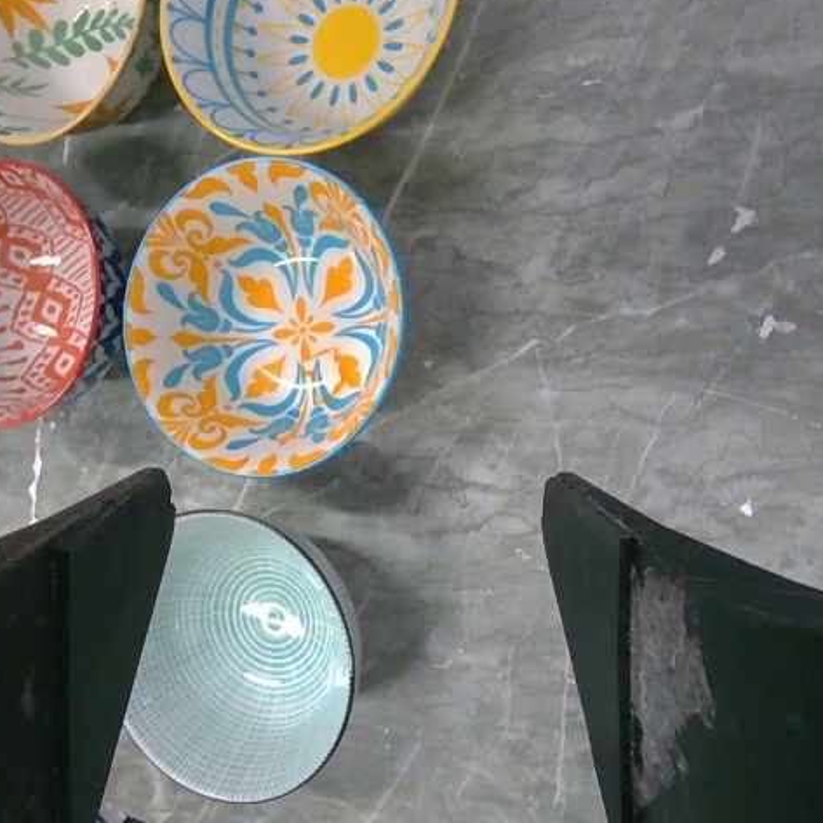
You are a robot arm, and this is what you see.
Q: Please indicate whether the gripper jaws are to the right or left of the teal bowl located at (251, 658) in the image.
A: right
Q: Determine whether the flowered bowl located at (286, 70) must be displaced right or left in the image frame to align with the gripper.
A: right
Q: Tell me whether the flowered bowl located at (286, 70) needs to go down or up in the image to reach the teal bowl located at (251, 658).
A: down
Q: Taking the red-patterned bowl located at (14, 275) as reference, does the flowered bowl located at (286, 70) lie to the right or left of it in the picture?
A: right
